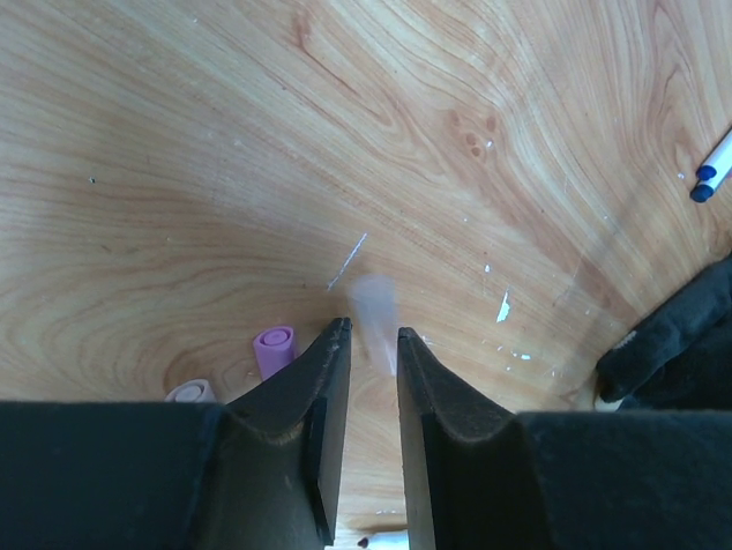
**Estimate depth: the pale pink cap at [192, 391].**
12.5 cm

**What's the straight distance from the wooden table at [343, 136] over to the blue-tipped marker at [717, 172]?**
26.9 cm

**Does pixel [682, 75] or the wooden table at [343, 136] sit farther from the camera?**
pixel [682, 75]

